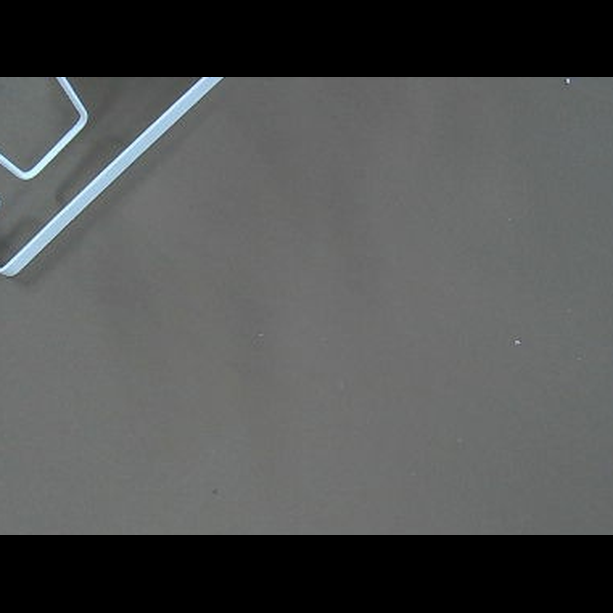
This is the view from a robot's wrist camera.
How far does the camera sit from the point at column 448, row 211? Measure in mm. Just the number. 372
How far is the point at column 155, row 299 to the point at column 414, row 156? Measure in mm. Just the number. 147
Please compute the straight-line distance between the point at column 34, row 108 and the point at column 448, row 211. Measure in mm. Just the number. 214
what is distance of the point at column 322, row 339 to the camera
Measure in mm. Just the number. 368
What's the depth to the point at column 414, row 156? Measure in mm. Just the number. 376
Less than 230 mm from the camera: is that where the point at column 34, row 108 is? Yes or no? no
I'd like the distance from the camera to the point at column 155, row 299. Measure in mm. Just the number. 372
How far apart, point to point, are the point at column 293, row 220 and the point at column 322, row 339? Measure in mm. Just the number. 61
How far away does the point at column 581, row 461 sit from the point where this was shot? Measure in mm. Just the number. 359
